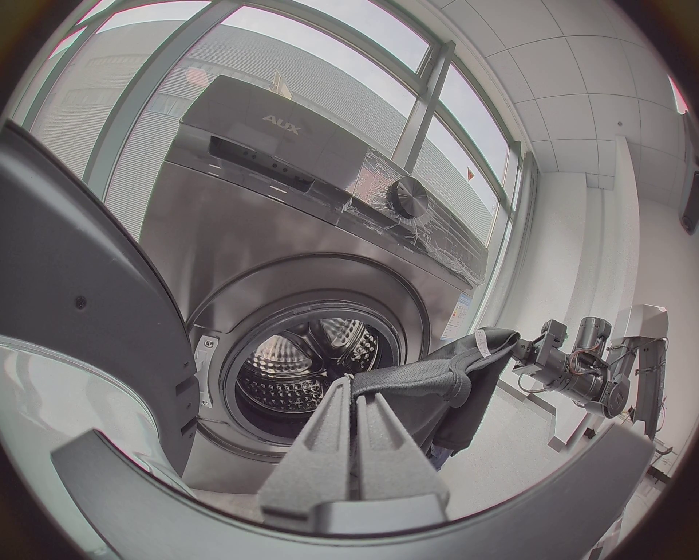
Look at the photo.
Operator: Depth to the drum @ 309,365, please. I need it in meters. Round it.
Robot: 0.61 meters.
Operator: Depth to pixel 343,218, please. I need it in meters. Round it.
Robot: 0.22 meters.
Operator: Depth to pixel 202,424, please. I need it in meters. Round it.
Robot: 0.21 meters.
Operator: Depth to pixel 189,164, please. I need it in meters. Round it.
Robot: 0.14 meters.
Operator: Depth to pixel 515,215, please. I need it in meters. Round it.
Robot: 1.71 meters.
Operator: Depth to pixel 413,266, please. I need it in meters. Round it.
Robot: 0.29 meters.
